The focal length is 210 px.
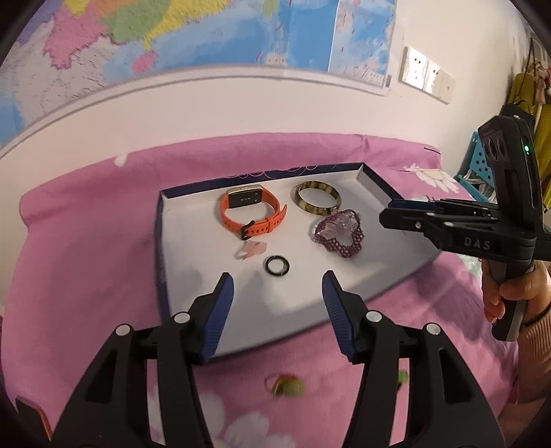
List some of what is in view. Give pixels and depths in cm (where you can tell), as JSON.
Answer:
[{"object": "small black ring", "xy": [276, 266]}, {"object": "white-lined box", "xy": [375, 193], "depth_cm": 30.0}, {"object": "pink clip", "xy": [251, 250], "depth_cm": 20.4}]

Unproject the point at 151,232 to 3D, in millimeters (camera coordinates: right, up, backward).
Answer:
(-144, -11, -211)

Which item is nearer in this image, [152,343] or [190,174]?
[152,343]

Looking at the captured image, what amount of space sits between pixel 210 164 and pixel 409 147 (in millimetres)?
465

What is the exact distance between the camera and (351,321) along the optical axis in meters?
0.075

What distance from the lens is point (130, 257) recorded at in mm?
183

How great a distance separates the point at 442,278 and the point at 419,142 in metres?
0.435

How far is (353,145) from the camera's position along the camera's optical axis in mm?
372

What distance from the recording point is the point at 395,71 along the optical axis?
0.297 meters

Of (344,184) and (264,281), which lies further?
(344,184)

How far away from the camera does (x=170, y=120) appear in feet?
0.831

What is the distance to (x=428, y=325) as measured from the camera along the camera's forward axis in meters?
0.062

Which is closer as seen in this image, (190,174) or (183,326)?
(183,326)

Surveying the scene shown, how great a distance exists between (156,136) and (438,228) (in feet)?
1.165

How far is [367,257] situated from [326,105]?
0.868ft

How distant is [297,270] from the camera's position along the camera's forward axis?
197mm

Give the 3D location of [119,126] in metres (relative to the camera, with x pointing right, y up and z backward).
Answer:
(-0.232, 0.141, -0.222)

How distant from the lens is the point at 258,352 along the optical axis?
0.140 metres
